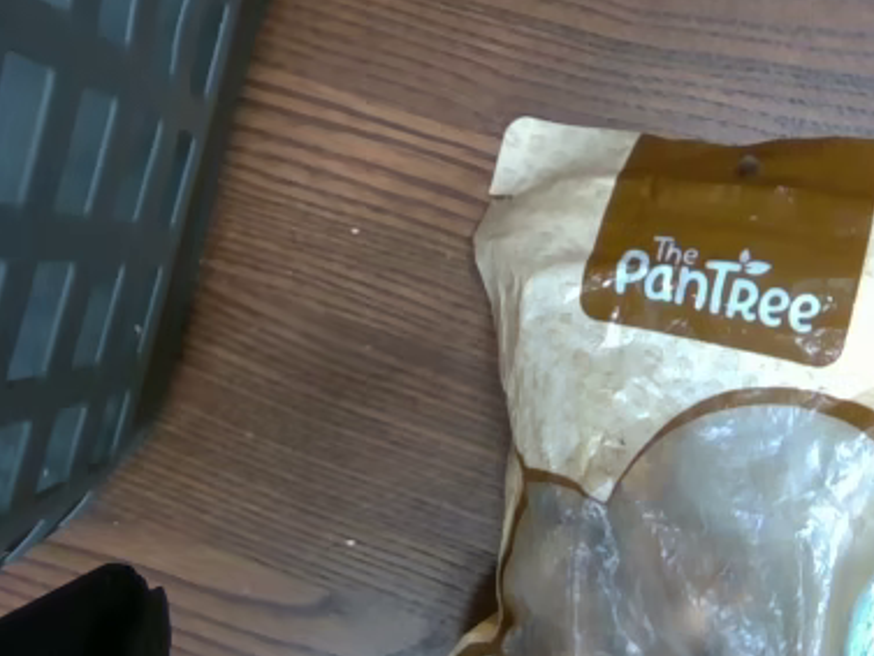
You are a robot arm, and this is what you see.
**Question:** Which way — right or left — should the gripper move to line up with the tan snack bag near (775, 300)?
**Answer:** right

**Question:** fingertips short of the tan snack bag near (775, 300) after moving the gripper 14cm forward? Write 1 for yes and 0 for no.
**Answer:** 0

